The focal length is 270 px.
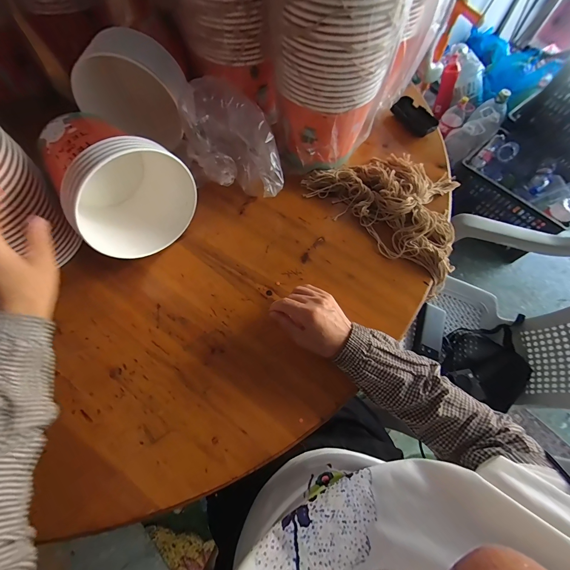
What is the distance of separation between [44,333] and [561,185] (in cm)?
174.2

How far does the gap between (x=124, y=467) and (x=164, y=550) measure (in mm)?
833

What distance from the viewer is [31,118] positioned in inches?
22.50

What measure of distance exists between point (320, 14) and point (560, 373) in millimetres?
889

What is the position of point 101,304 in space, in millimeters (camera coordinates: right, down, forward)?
(-275, 29, 410)

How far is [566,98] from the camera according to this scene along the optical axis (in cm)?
116.9

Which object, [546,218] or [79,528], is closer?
[79,528]

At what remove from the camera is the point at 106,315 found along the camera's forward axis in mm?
404

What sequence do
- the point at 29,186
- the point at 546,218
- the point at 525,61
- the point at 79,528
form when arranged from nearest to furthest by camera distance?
1. the point at 79,528
2. the point at 29,186
3. the point at 546,218
4. the point at 525,61

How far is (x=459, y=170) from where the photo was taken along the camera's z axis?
1.242m

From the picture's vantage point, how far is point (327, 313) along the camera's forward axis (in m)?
0.346

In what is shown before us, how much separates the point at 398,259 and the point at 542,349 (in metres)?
0.586

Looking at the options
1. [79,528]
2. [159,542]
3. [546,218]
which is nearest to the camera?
[79,528]

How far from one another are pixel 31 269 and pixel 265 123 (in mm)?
344

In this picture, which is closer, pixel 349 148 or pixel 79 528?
pixel 79 528

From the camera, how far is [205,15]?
391mm

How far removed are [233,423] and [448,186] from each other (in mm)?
546

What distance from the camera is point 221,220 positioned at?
0.477 metres

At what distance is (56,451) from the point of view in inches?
13.05

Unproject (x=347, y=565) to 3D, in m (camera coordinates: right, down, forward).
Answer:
(0.051, 0.230, 0.224)

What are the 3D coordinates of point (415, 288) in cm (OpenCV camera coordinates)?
(20.9, 0.6, 44.0)

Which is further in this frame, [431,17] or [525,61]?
[525,61]

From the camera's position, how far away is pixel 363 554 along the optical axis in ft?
0.746
